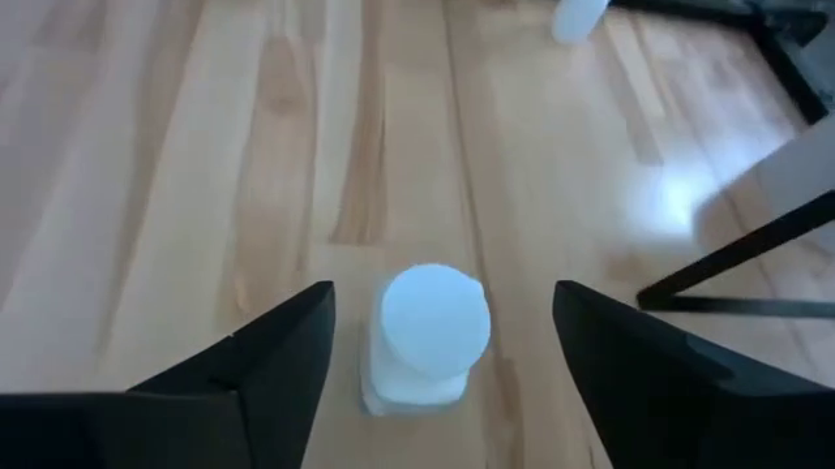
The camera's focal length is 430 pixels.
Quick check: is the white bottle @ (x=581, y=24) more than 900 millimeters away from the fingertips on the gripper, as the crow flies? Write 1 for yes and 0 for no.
0
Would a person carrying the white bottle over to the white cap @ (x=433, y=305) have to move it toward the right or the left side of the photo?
left
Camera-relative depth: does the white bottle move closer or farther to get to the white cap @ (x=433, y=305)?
closer
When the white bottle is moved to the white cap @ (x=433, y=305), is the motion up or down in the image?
down
